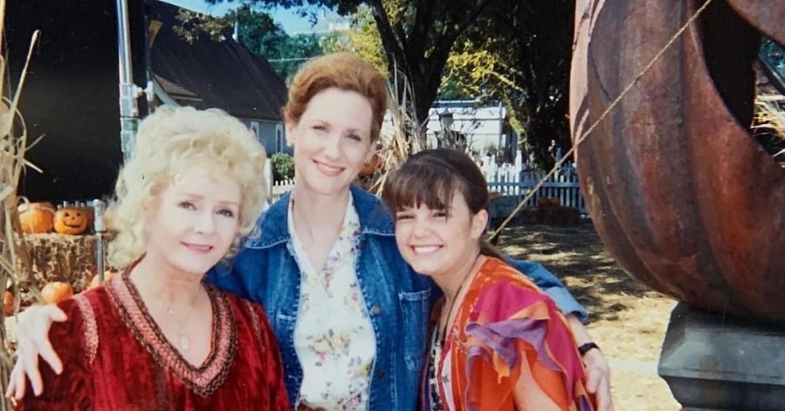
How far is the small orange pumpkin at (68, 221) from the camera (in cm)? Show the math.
Edges: (53, 221), (88, 221)
True size ≈ 37.3 cm
Size in the image = 88 - 53 = 35 px
Focal length ≈ 750 px
Distance = focal length * true size / size in the image = 750 * 37.3 / 35 = 799.3 cm
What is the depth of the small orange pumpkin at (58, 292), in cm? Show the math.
Edges: (40, 292), (73, 292)
True size ≈ 30.3 cm
Size in the image = 73 - 40 = 33 px
Distance = focal length * true size / size in the image = 750 * 30.3 / 33 = 688.6 cm
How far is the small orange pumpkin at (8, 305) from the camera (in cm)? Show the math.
Edges: (9, 291), (7, 316)
True size ≈ 18.8 cm
Size in the image = sqrt((9 - 7)^2 + (316 - 291)^2) = 25 px
Distance = focal length * true size / size in the image = 750 * 18.8 / 25 = 564.0 cm
